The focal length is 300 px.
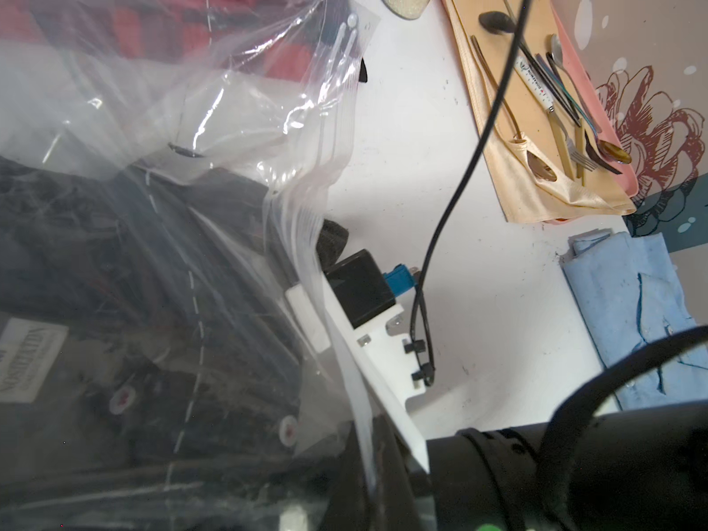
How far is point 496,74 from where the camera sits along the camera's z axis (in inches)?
14.88

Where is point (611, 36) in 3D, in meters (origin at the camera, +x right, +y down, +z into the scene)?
(0.400, -0.333, 0.435)

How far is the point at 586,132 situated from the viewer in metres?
0.434

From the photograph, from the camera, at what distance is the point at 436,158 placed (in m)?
0.306

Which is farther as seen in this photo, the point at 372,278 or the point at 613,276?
the point at 613,276

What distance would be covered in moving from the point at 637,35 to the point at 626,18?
3.0 centimetres

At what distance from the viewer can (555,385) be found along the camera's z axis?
29.0 centimetres

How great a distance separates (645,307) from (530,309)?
18.5 cm

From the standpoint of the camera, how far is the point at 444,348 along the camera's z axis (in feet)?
0.826

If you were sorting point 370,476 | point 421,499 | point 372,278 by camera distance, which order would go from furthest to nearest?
1. point 372,278
2. point 421,499
3. point 370,476

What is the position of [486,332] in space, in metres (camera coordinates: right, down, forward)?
(0.125, 0.059, 0.275)

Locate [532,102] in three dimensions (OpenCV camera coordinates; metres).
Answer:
(0.252, -0.215, 0.403)

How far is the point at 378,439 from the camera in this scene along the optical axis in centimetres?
8.3

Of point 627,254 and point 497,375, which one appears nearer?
point 497,375

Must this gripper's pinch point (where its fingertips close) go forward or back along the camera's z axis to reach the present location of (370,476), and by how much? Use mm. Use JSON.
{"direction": "back", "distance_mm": 24}

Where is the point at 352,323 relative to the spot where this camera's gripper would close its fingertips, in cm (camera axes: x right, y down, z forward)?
(-0.5, -2.2, 5.3)

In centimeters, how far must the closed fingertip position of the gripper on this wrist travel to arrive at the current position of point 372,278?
7.4

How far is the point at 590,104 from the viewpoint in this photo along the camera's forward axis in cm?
46.3

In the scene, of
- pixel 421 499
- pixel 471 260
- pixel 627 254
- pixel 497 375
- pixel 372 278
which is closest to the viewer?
pixel 421 499

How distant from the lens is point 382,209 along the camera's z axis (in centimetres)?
26.3

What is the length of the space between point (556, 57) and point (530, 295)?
15.69 inches

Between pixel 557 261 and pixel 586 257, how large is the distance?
0.034 meters

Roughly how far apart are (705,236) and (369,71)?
0.519 meters

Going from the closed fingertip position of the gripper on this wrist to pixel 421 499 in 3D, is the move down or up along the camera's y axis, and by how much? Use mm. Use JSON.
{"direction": "down", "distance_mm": 40}

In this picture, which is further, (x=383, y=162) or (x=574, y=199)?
(x=574, y=199)

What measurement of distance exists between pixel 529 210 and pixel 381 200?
19.0 cm

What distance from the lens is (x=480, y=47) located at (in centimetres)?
38.2
